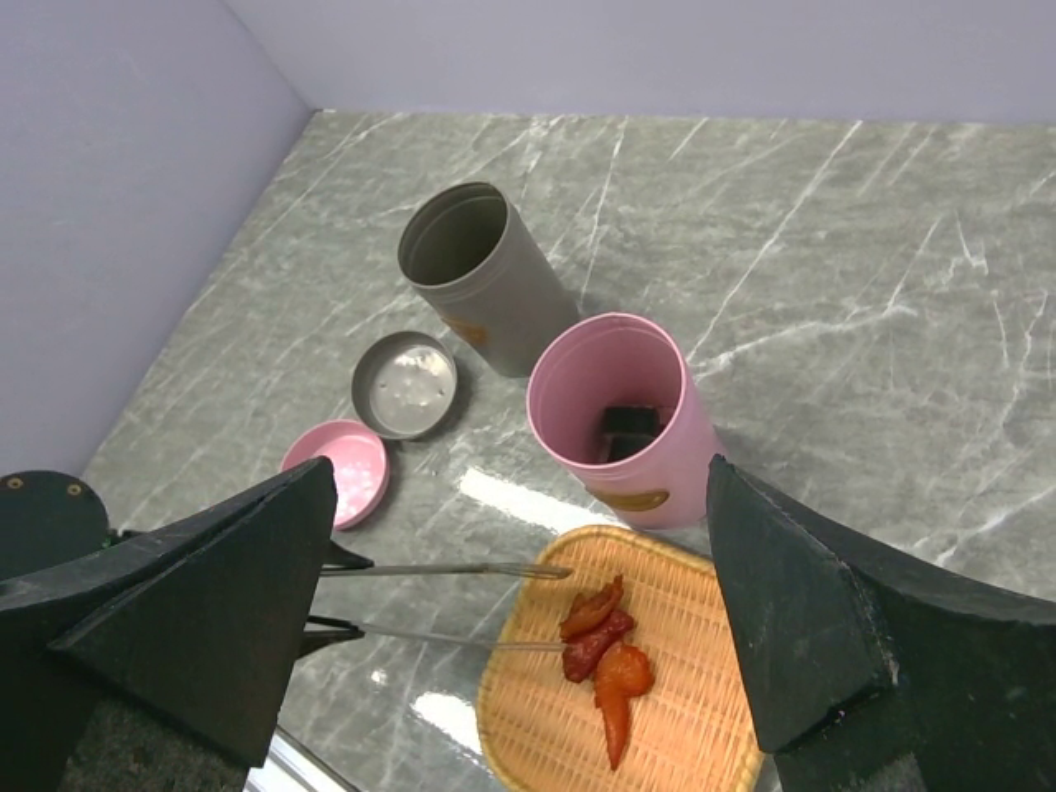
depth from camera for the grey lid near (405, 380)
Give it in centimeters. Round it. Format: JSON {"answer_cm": 66}
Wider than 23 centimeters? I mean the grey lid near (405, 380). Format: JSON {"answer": false}
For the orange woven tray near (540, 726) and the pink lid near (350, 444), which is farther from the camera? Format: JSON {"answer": "pink lid"}
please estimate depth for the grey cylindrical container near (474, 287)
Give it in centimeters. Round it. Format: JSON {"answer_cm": 50}
